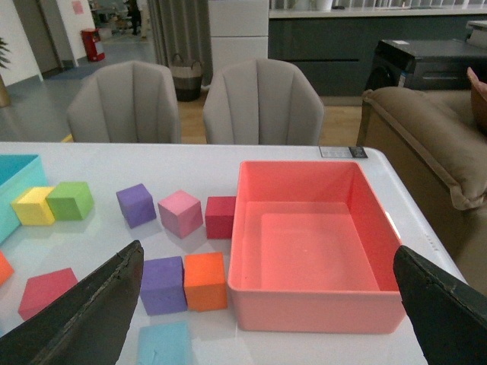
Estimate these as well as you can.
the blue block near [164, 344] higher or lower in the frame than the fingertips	lower
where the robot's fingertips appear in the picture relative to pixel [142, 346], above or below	above
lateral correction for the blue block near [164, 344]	left
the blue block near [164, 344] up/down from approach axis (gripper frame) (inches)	10.8 down
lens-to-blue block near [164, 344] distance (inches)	14.2
